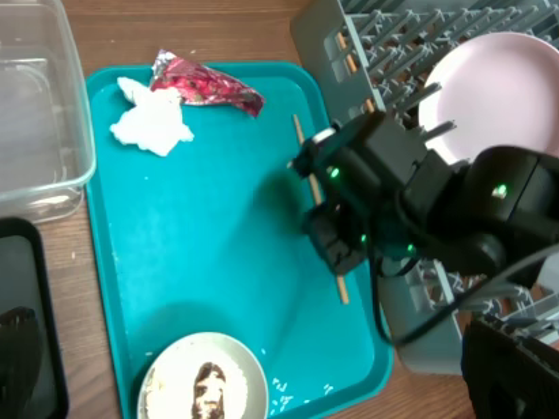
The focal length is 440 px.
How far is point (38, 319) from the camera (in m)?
0.405
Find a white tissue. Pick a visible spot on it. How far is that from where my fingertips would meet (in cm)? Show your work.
Where the fingertips would meet: pixel (249, 331), depth ≈ 9.5 cm
White tissue: pixel (151, 127), depth ≈ 47.0 cm
Ahead = object depth - fingertip depth = 47.0 - 9.5 = 37.5 cm
Right of the fingertips ≈ -10.8 cm
Down from the fingertips ≈ -8.5 cm
Distance = sqrt(ahead^2 + right^2 + down^2) = sqrt(37.5^2 + (-10.8)^2 + (-8.5)^2) = 39.9 cm
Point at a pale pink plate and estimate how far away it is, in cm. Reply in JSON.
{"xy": [507, 97], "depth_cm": 54.1}
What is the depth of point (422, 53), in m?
0.632
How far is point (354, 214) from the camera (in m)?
0.398
